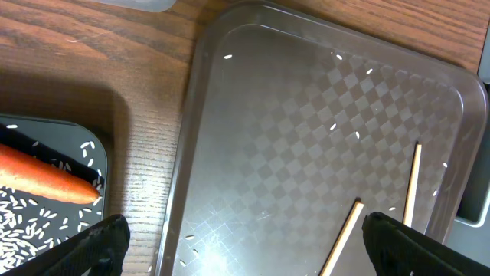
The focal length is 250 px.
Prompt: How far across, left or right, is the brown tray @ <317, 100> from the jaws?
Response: Close to 6.4 centimetres to the right.

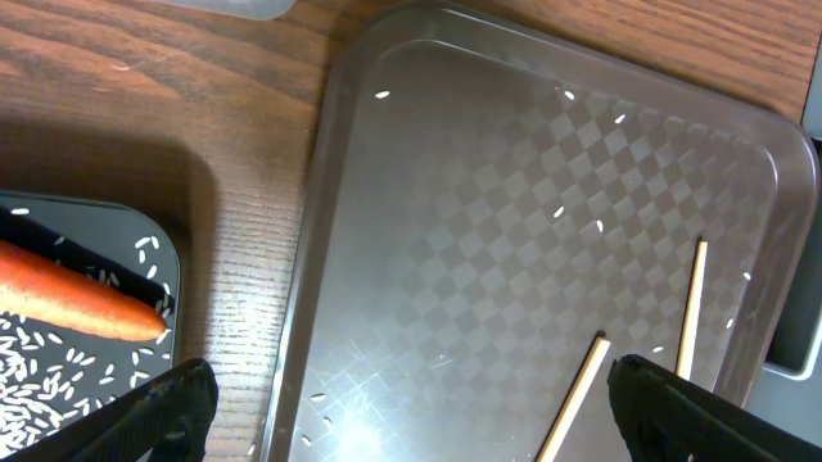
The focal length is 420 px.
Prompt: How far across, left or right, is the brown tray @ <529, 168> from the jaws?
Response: Close to 6.2 centimetres to the right.

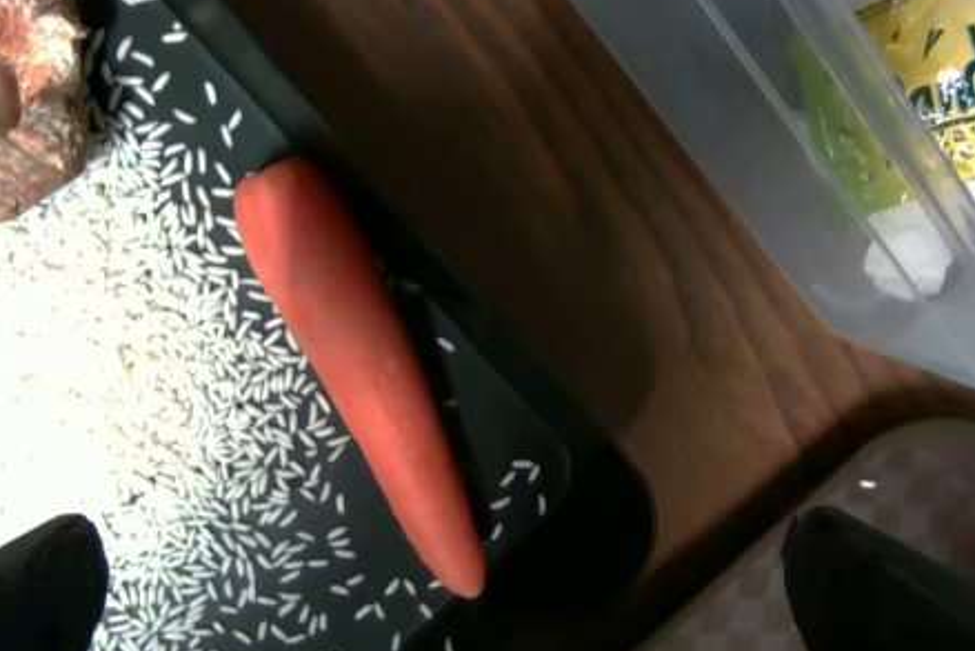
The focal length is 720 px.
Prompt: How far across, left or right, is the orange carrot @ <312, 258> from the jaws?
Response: Close to 3.4 centimetres to the left.

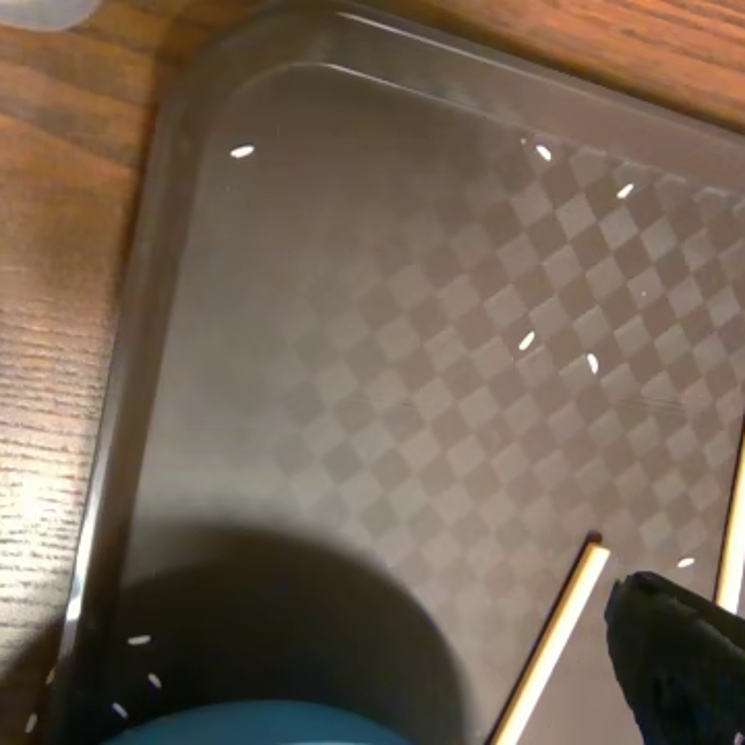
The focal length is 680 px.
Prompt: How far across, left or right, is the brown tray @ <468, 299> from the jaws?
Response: Close to 6.0 centimetres to the right.

